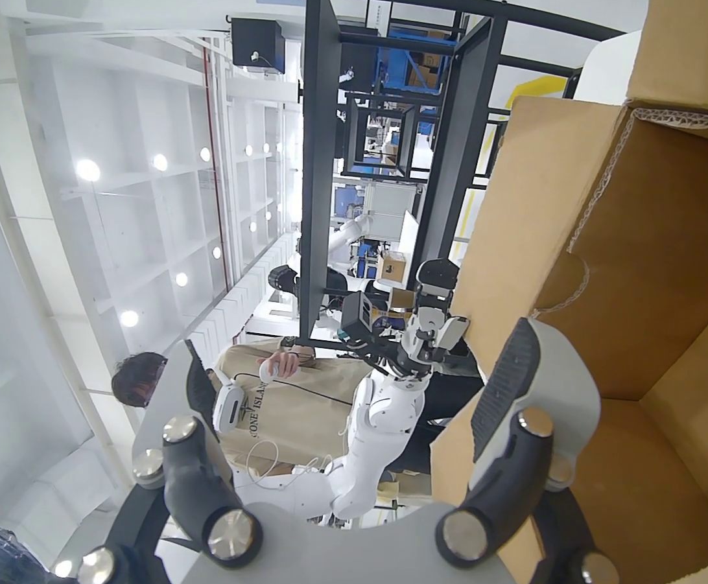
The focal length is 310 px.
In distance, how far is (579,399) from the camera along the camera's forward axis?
0.072m

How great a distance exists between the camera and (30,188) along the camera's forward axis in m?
2.850

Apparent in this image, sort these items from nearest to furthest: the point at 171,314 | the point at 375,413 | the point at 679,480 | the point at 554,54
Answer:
1. the point at 679,480
2. the point at 375,413
3. the point at 554,54
4. the point at 171,314

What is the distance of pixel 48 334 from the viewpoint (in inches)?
123.33

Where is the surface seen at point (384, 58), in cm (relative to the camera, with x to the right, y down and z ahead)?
(26.1, -208.4, 287.0)

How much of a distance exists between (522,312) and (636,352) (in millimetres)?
108

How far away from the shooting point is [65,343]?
10.861 ft

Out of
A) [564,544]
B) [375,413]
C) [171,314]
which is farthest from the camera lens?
[171,314]

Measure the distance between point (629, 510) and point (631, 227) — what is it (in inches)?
7.72

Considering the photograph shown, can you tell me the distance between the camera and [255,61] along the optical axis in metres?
3.259

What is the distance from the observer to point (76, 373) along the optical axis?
11.118 ft

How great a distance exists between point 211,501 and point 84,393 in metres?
4.680

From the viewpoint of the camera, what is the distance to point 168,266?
4.799 metres

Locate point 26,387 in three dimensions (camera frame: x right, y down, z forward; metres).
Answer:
(-3.317, 0.969, 3.003)

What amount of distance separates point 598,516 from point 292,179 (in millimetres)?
6257

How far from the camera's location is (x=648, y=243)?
0.627 feet

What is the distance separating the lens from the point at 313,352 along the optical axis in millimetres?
1019

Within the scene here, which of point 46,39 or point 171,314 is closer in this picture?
point 46,39

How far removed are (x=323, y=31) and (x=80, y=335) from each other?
403.2 cm

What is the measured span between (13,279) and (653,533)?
174.49 inches

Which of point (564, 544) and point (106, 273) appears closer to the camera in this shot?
point (564, 544)

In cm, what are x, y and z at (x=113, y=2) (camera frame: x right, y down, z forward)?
(-228.5, -275.3, 287.5)

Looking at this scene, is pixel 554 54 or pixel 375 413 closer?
pixel 375 413
